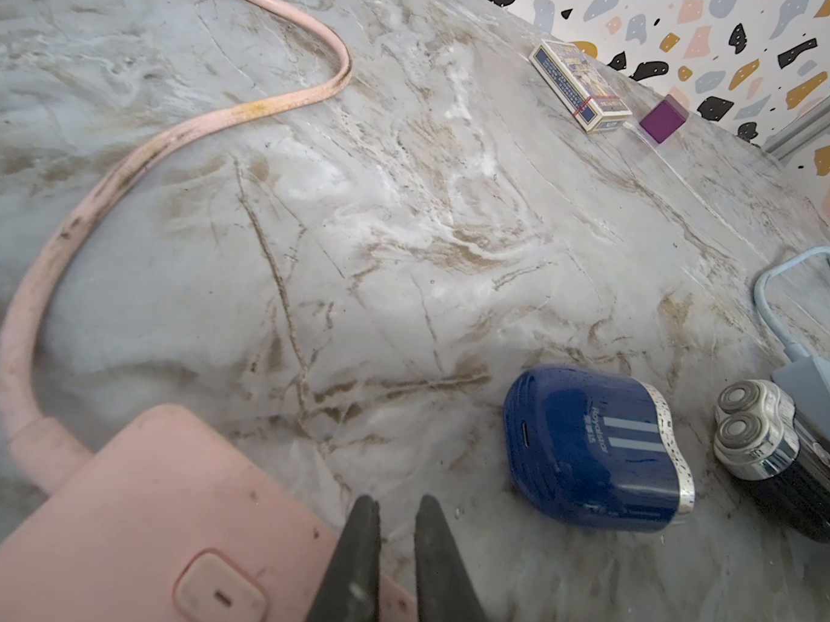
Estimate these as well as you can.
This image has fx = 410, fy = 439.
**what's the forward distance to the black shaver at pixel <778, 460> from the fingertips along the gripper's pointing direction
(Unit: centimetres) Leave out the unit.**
7.5

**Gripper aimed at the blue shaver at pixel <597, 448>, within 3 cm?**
Nope

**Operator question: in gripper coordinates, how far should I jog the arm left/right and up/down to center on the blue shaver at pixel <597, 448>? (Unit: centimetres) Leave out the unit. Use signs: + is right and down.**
6.8, 2.2

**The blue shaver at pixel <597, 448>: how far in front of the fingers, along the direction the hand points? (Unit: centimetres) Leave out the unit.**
3.8

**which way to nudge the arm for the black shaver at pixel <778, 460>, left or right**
right

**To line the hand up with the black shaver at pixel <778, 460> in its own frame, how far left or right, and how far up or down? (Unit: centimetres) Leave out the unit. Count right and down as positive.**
18.2, 6.9

